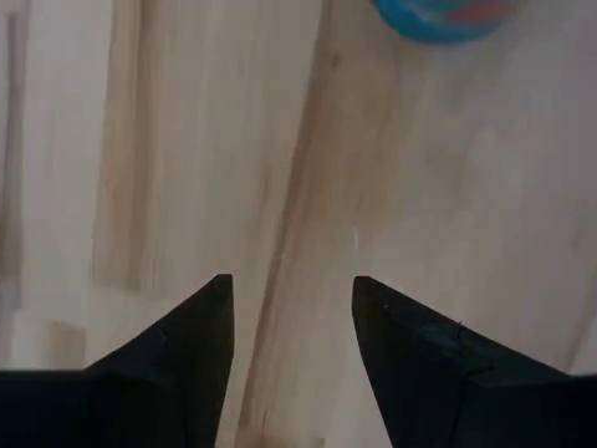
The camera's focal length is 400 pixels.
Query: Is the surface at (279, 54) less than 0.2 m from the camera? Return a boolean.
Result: True
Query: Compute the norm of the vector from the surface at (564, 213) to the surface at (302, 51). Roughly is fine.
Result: About 0.13 m.
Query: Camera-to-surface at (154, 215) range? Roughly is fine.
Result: About 0.19 m.
